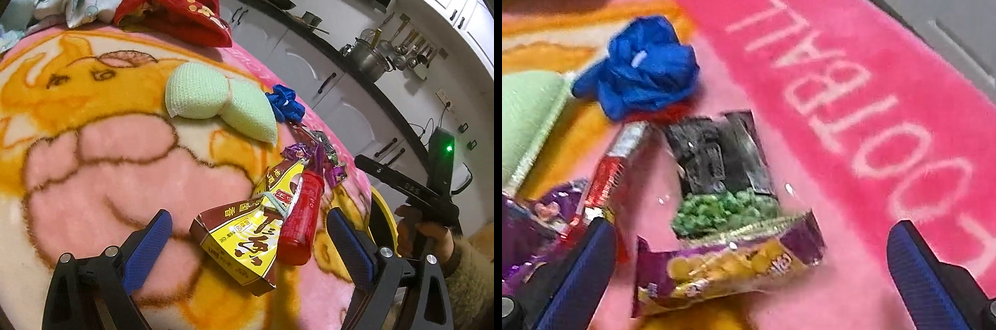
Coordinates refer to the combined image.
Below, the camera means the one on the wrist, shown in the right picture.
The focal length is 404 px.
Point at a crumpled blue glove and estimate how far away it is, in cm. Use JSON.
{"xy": [645, 71], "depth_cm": 21.5}
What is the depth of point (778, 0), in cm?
30.2
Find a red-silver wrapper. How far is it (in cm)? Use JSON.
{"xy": [618, 170], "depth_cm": 17.4}
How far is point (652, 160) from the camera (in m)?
0.206
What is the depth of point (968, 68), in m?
0.829
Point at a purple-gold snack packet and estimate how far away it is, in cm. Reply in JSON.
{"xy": [730, 268], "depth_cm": 13.9}
